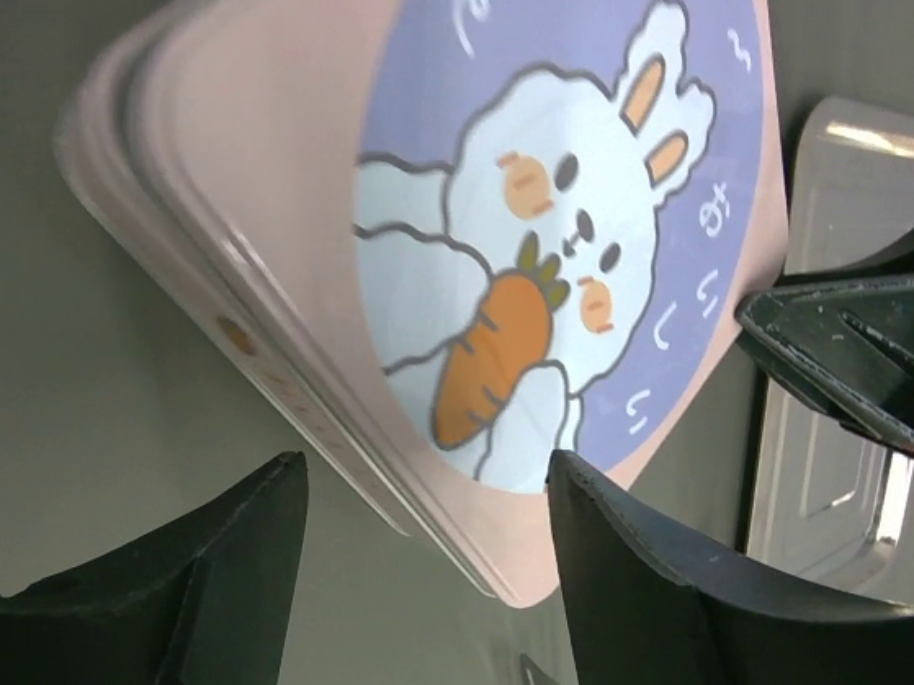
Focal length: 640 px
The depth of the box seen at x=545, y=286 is 16 cm.
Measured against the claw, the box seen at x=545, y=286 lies right.
